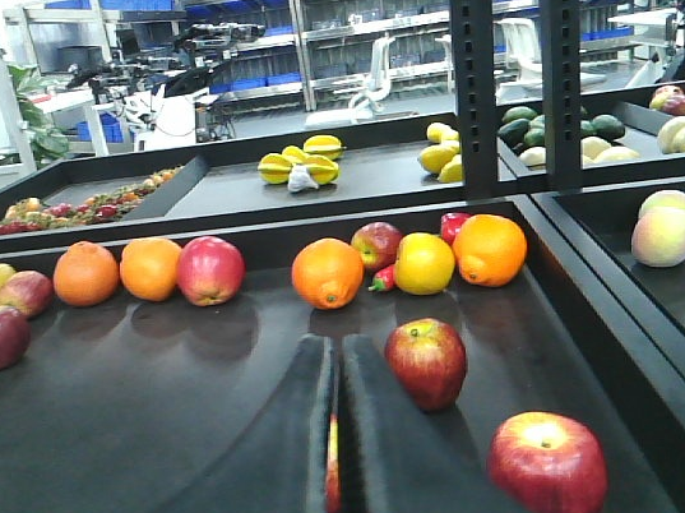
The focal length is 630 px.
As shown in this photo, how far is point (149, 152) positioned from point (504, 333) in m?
1.34

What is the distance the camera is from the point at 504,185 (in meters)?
1.04

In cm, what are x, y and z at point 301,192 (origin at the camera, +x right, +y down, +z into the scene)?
(-9.2, -14.4, 140.5)

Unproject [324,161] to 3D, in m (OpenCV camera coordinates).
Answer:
(-0.041, -0.216, 1.420)

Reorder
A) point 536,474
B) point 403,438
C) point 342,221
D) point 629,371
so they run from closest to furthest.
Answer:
point 403,438 → point 536,474 → point 629,371 → point 342,221

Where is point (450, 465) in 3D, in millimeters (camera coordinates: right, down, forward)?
(13, 25, 77)

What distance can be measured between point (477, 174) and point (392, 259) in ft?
0.66

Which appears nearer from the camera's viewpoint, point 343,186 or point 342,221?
point 342,221

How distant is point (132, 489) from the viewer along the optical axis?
55.6 cm

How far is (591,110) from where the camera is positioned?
5.448ft

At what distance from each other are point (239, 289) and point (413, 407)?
87.2 cm

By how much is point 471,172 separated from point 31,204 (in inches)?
42.69

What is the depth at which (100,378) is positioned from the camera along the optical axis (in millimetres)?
747

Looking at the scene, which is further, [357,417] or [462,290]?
[462,290]

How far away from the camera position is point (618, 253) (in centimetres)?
87.7

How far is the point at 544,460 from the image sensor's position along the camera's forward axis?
16.56 inches

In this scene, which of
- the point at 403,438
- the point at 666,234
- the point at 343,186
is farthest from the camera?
the point at 343,186

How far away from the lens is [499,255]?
79.1cm

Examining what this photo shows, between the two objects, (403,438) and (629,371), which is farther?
(629,371)

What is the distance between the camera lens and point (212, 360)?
2.469ft

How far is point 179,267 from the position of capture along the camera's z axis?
88.4 cm

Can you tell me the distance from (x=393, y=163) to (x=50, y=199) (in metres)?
0.92

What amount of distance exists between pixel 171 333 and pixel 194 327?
0.03 meters
